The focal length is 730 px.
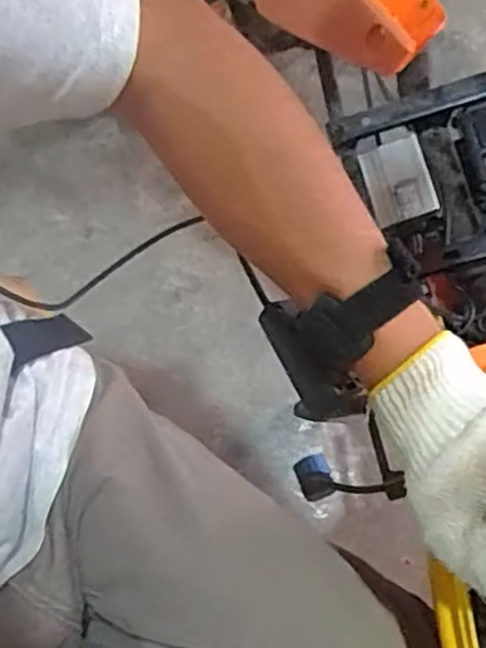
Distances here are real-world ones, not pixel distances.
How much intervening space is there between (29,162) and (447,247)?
1.997 ft

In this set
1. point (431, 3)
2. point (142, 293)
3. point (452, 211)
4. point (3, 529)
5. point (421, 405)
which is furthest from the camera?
point (142, 293)

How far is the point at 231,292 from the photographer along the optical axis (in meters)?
1.049

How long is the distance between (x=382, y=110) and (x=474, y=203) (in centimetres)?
14.7

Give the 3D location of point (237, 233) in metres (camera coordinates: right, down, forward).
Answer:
(-0.003, -0.045, 0.375)

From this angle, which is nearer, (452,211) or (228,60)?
(228,60)

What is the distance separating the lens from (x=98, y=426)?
0.506m

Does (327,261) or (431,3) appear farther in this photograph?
(431,3)

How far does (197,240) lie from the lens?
41.20 inches

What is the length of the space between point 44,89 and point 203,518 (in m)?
0.276

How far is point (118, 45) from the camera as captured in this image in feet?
1.079

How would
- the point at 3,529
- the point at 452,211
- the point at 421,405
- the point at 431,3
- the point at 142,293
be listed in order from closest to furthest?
the point at 421,405 < the point at 3,529 < the point at 431,3 < the point at 452,211 < the point at 142,293

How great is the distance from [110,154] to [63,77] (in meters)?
0.782

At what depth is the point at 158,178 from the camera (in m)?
1.085

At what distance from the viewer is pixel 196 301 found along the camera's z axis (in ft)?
3.424

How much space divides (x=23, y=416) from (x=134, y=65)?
0.256 meters

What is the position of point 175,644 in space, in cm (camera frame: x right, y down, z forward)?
(-4.6, 21.8, 48.5)

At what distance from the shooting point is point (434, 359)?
14.67 inches

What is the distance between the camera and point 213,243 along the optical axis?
104.8 cm

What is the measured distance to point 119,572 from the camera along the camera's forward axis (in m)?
0.484

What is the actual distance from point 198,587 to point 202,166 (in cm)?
26.8

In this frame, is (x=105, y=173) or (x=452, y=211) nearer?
(x=452, y=211)

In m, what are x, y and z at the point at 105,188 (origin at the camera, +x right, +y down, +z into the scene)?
(-0.193, -0.190, 1.071)
